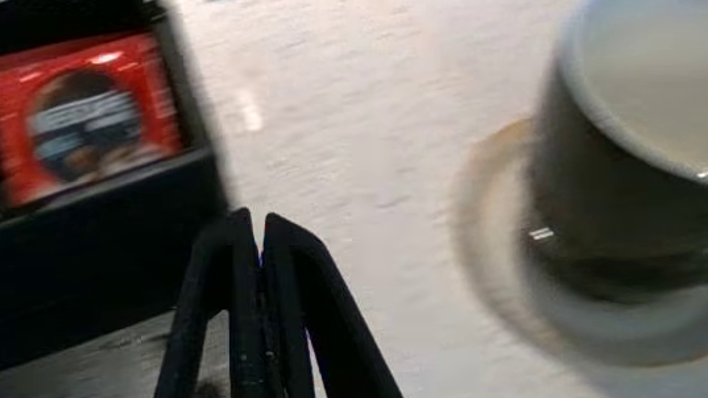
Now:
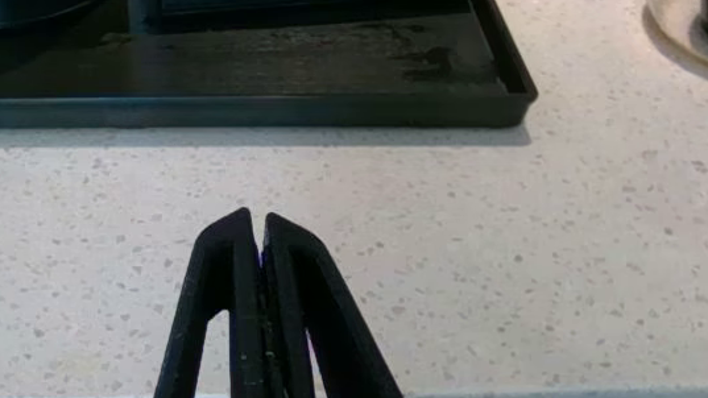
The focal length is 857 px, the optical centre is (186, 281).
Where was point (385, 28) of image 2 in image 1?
[131, 345]
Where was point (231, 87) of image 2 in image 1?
out of view
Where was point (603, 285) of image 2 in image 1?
out of view
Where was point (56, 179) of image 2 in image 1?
out of view
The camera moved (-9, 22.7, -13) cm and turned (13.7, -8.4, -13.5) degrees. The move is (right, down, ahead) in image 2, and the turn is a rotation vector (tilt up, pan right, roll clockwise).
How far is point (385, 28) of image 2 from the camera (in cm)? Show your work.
In image 1: (131, 345)
Lens distortion: small
Corrected for the turn = (131, 345) rotated by (-13.7, 8.4, 13.5) degrees = (218, 557)
Parallax in y = 557 - 28 = 529 px
Pixels from centre = 557 - 281 = 276 px
Depth = (focal length * move down - pixels from centre * move ahead) / parallax = (857 * 22.7 - 276 * (-13)) / 529 = (19453.9 - (-3588)) / 529 = 23041.9 / 529 = 43.6 cm
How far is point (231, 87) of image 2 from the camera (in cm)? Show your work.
In image 1: out of view, so can't triangulate
Depth by eye ~ 40.2 cm
